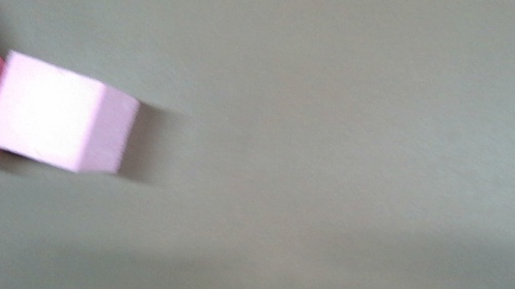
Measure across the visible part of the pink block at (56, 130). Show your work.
Actual span ≈ 5.9 cm
Edge pixels: (46, 162), (76, 74)
Apparent span = √((76 - 46)² + (162 - 74)²) = 93 px
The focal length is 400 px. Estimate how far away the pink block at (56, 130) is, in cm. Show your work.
Depth = focal length × actual span / apparent span = 400 × 5.9 / 93 = 25.4 cm
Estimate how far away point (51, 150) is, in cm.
25.2
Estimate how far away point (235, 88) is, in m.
0.315
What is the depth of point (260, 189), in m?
0.315
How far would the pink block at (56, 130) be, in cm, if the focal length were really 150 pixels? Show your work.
Depth = focal length × actual span / apparent span = 150 × 5.9 / 93 = 9.5 cm
